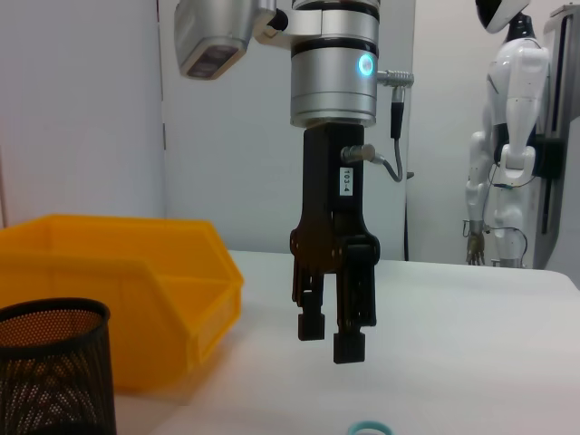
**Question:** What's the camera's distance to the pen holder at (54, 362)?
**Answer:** About 320 mm from the camera.

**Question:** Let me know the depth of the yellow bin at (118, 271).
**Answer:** Maybe 430 mm.

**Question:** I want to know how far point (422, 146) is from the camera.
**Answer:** Estimated at 2642 mm.

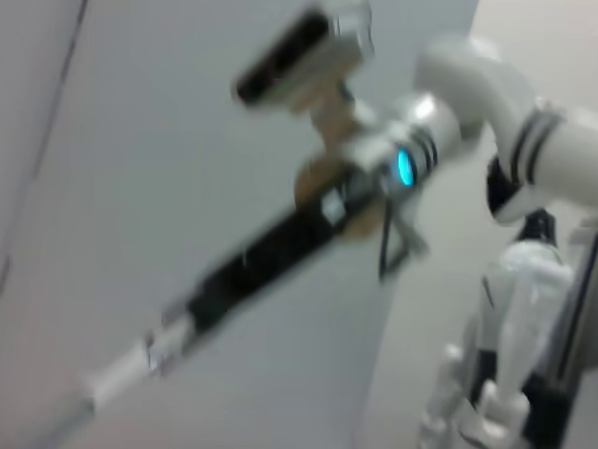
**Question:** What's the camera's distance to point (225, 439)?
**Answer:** About 809 mm from the camera.

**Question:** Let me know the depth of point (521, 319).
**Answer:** Maybe 1853 mm.

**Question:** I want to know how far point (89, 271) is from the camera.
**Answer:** Estimated at 832 mm.

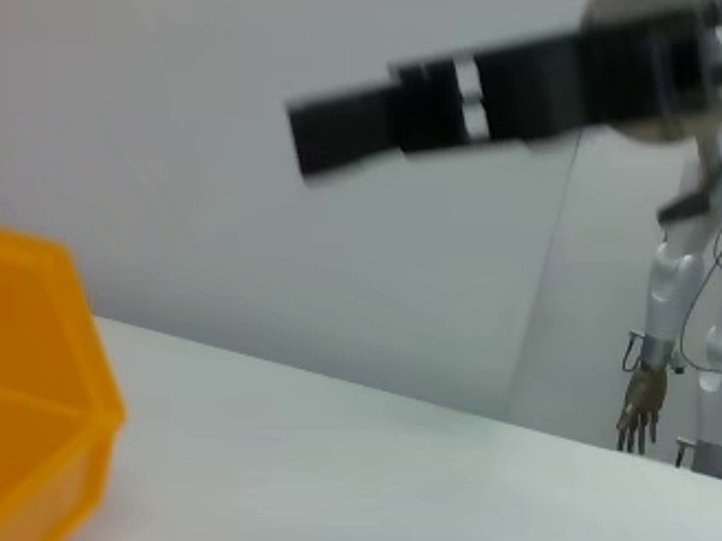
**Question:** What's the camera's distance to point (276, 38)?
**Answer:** About 828 mm from the camera.

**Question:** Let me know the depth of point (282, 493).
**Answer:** Maybe 631 mm.

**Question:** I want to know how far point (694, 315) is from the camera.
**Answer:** Estimated at 2040 mm.

